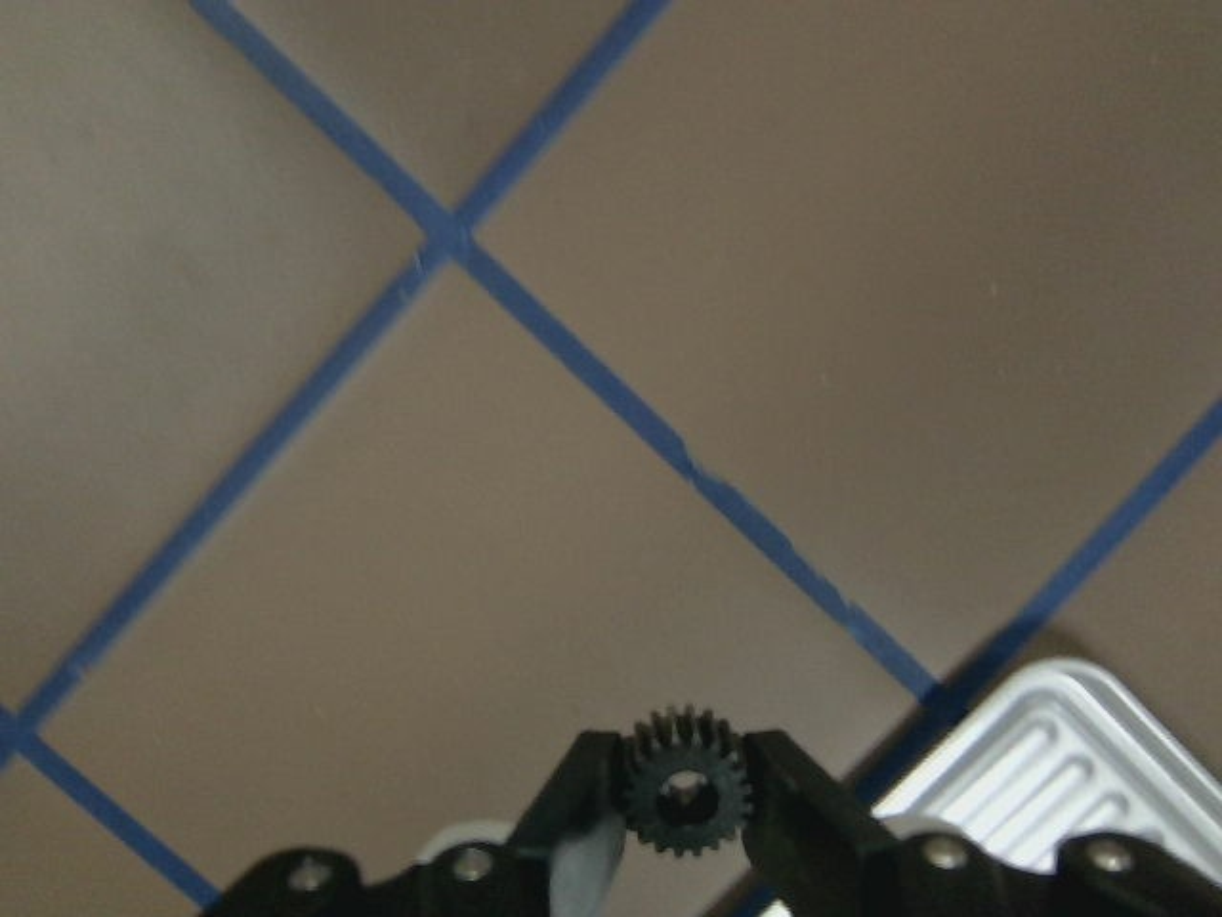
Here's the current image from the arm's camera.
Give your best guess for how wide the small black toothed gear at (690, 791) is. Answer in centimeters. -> 1.8 centimeters
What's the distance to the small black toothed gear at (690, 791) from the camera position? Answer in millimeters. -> 143 millimeters
